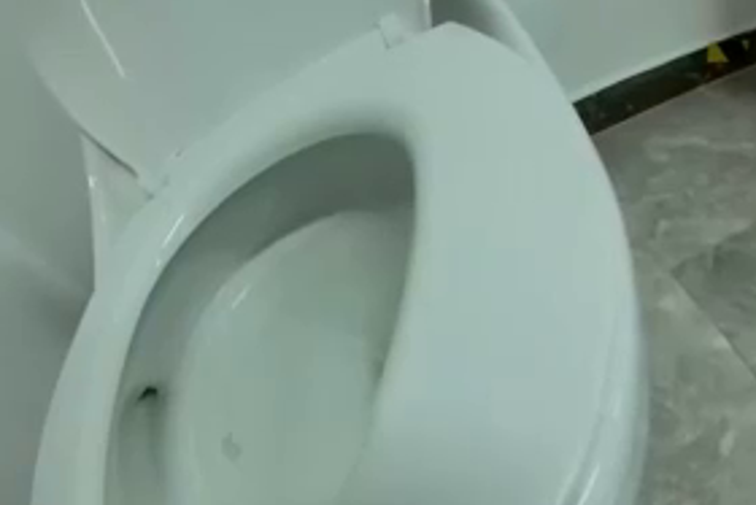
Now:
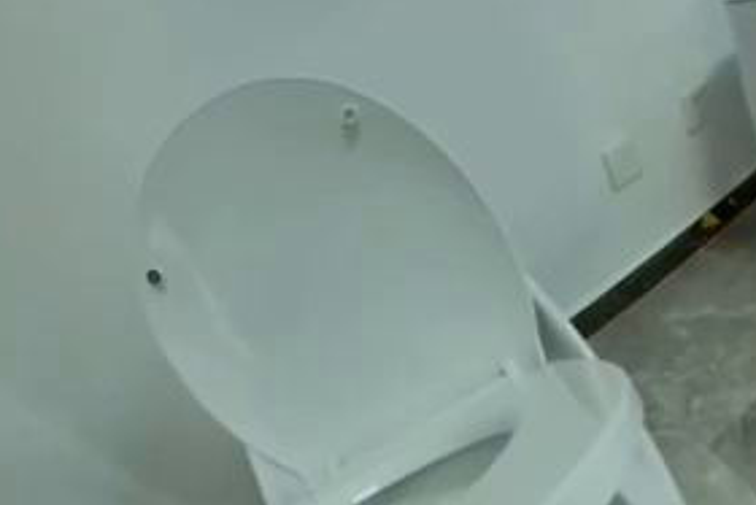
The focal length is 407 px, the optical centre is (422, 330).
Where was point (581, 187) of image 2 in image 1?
out of view
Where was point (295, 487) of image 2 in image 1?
[128, 187]
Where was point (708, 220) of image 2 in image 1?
[715, 53]
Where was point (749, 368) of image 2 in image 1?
[733, 201]
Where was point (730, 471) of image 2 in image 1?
[691, 301]
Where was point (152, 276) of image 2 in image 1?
out of view
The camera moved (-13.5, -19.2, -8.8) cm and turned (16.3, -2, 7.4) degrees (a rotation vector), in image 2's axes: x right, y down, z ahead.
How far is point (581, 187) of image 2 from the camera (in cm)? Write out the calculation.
Same point in image 1: out of view, so can't triangulate
Depth ≈ 77.3 cm
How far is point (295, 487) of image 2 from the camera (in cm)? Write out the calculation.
Same point in image 1: (128, 187)
Lens distortion: too large to triangulate
Depth ≈ 47.1 cm
